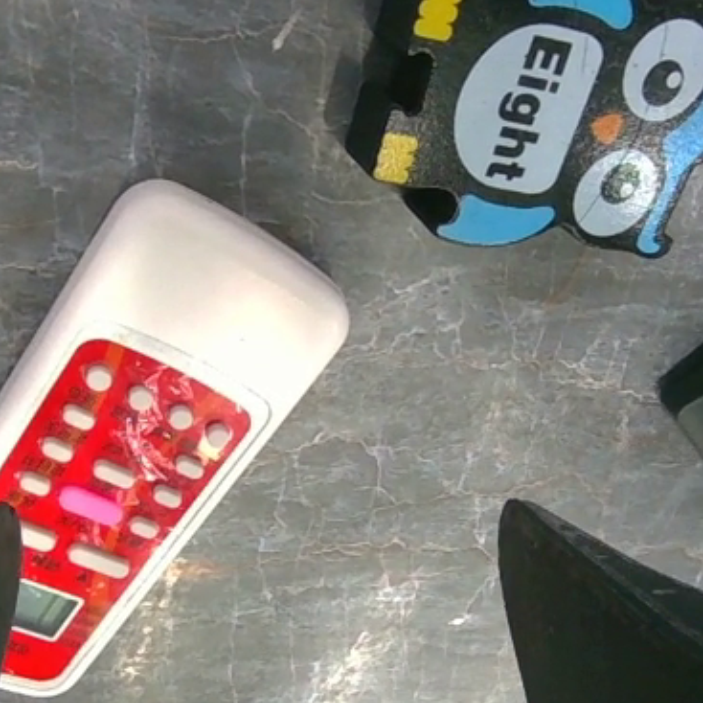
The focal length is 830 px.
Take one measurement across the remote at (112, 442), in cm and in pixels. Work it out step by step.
Real size ≈ 5.3 cm
Edge pixels: (16, 367), (205, 514)
Size in the image = √((205 - 16)² + (514 - 367)²) = 239 px
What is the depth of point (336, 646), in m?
0.248
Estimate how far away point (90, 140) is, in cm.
15.6
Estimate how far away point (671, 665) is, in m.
0.086
